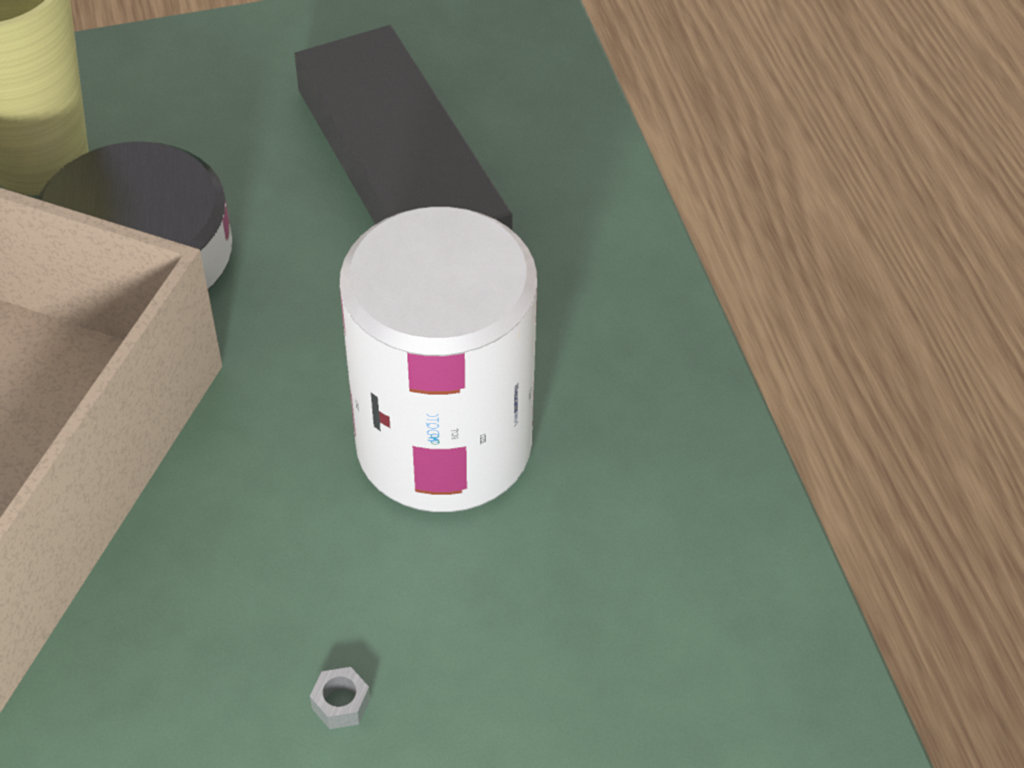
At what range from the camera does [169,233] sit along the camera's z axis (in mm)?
758

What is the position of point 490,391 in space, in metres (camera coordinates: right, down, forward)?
(-0.008, 0.003, 0.652)

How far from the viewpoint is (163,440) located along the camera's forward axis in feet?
2.364

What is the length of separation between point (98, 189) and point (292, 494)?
173 millimetres

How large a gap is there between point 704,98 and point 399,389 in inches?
54.74

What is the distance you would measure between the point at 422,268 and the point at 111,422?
13.6 cm

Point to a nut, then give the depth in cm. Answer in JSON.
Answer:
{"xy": [333, 684], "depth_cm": 65.5}

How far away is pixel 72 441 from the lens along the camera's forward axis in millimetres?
642

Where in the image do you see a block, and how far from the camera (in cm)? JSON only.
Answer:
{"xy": [392, 129], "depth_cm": 81.2}

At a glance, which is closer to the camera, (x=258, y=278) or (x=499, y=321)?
(x=499, y=321)

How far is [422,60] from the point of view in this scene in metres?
0.882

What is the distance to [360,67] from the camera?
0.839 m

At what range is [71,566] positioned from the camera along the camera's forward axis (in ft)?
2.208

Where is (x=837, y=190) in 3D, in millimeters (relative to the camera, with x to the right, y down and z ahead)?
(355, -211, 1883)

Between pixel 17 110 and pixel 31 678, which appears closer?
pixel 31 678

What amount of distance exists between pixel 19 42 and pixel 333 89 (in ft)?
0.504

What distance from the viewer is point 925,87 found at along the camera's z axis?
1988 millimetres

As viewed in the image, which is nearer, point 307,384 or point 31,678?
point 31,678

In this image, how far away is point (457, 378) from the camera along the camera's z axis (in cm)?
63.8
